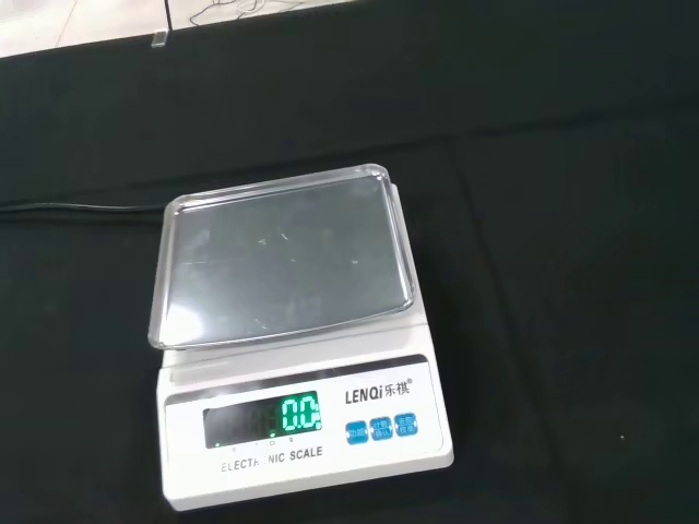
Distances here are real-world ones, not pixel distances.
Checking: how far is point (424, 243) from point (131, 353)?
25.9 centimetres
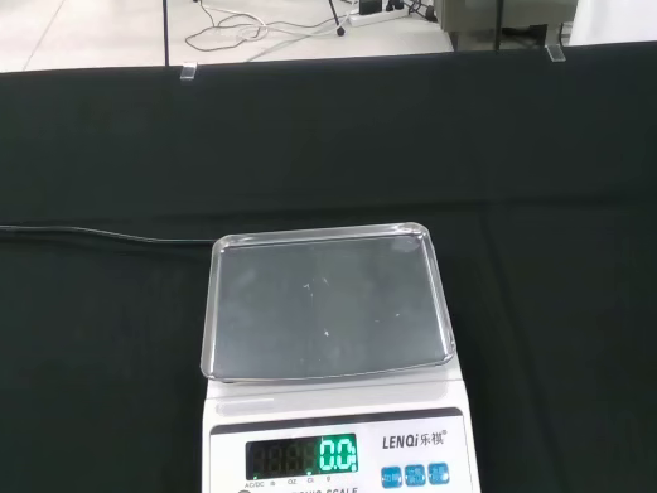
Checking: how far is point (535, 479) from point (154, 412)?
29.2 centimetres
